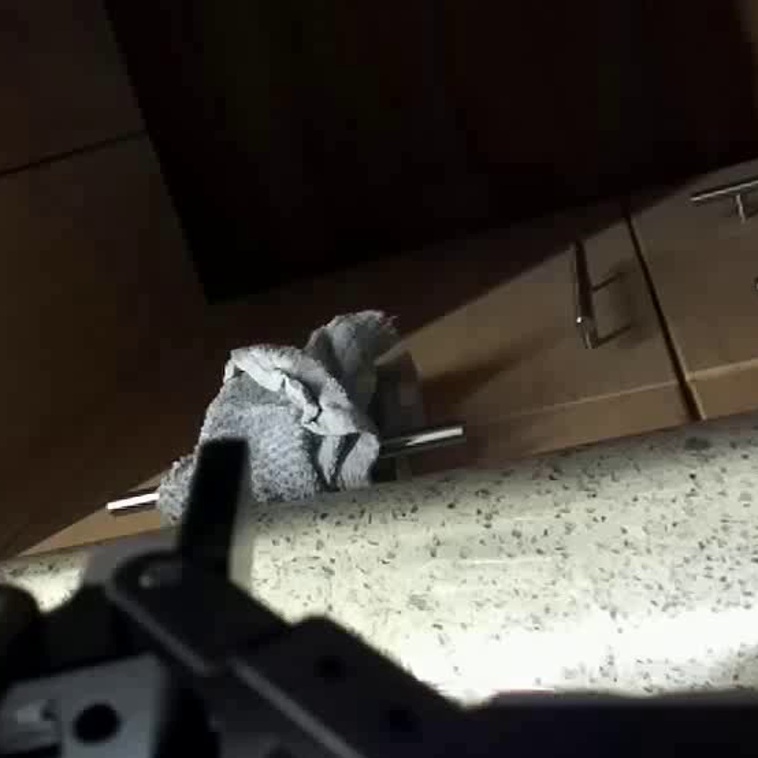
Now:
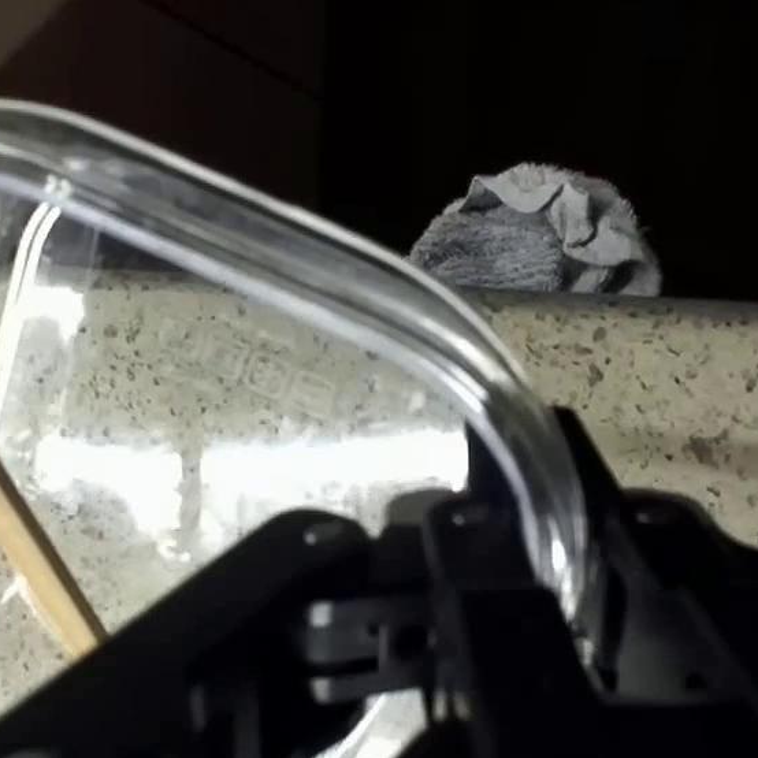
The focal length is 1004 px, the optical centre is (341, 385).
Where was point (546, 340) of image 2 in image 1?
[286, 557]
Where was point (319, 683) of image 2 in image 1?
on the gripper
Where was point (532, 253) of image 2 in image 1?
[283, 430]
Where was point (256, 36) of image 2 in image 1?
[55, 130]
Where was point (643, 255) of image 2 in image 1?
[359, 426]
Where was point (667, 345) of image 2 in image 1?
[367, 540]
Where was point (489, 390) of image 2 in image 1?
moved
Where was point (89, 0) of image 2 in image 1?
out of view
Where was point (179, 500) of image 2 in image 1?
hidden
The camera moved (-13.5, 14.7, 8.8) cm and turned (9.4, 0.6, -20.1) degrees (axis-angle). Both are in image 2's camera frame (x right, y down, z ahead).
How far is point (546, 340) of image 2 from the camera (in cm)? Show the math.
Same point in image 1: (286, 557)
Lens distortion: small
Corrected for the turn = (286, 557) rotated by (-9.4, -0.6, 20.1) degrees = (186, 697)
Parallax in x = 186 − 546 = -360 px
Pixels from centre = 186 − 341 = -155 px
Depth = (focal length × move right − pixels from centre × move ahead) / parallax = (1004 × (-13.5) − (-155) × 8.8) / (-360) = (-13554 − (-1364)) / (-360) = -12190 / (-360) = 33.9 cm
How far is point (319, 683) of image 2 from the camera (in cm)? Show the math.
Same point in image 1: it moves with the camera, so can't triangulate
Estimated depth ≈ 12.2 cm
